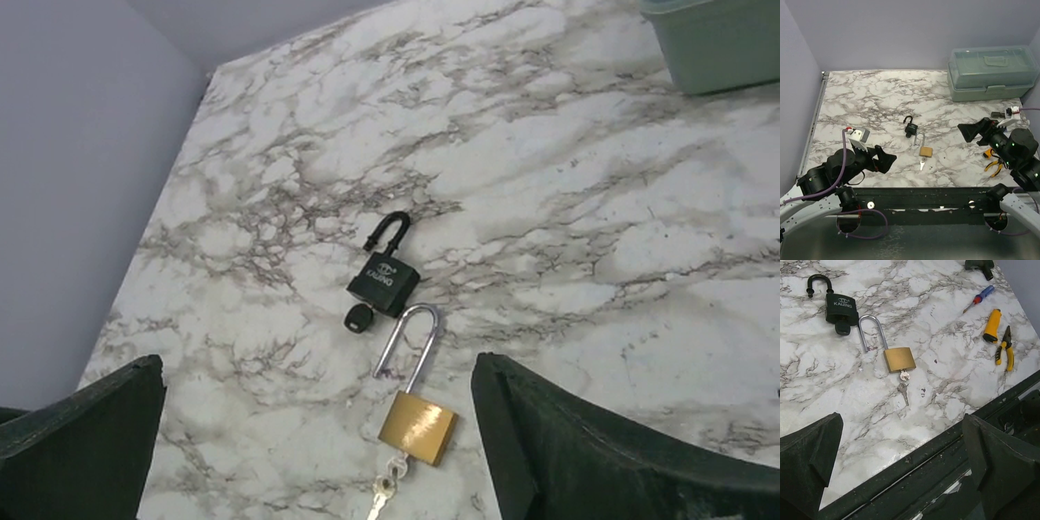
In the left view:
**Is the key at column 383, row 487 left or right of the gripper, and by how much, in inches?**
1.6 inches right

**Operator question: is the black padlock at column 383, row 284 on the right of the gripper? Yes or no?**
yes

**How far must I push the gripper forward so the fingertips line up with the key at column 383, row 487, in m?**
0.086 metres

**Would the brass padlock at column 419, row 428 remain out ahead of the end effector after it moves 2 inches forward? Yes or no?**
yes

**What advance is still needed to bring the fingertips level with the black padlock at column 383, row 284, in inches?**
9.8 inches

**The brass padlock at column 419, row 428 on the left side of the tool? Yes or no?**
no

